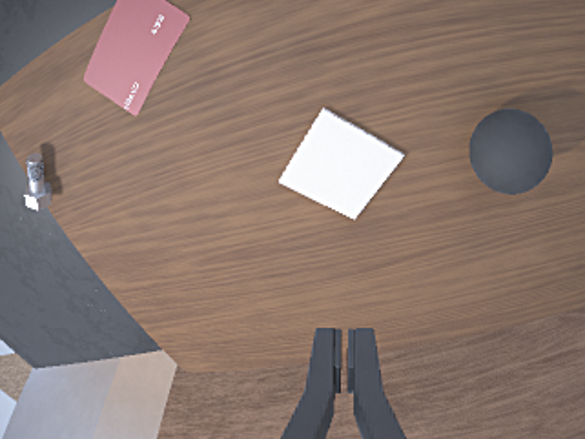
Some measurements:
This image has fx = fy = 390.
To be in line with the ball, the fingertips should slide 9.7 cm to the right.
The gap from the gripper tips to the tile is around 16.4 cm.
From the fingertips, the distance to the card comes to 23.1 cm.
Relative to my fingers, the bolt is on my left.
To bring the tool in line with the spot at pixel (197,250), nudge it left.
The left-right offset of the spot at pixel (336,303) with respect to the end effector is 1.0 cm to the left.
